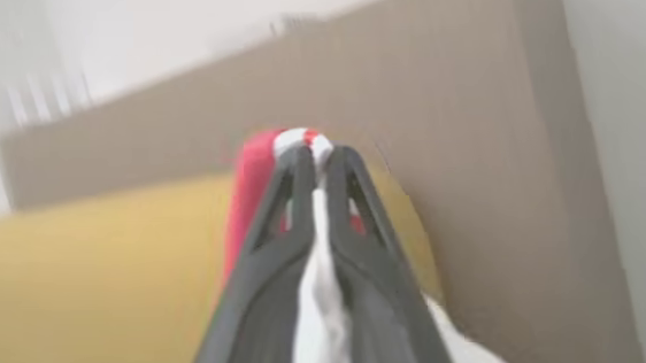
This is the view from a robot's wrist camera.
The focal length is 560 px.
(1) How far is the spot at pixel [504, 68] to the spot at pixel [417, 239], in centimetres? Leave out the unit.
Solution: 25.6
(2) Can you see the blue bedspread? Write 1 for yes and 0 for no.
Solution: 0
